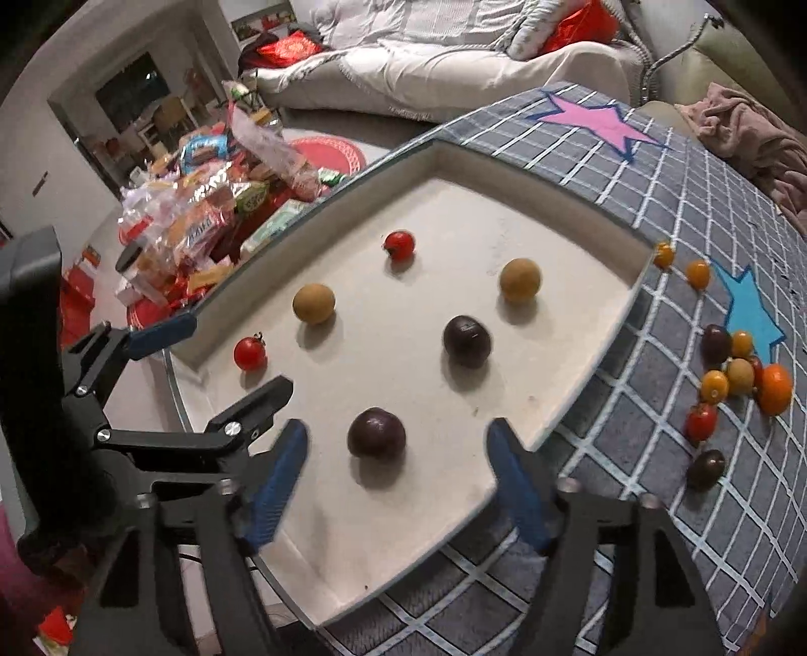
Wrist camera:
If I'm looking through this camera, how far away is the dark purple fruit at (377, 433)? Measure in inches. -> 5.4
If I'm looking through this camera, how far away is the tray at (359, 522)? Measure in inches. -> 5.5
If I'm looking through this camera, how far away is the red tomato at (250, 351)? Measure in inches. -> 7.1
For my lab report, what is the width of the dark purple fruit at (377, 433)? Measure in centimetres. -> 2.7
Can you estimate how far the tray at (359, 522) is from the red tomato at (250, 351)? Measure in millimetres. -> 121
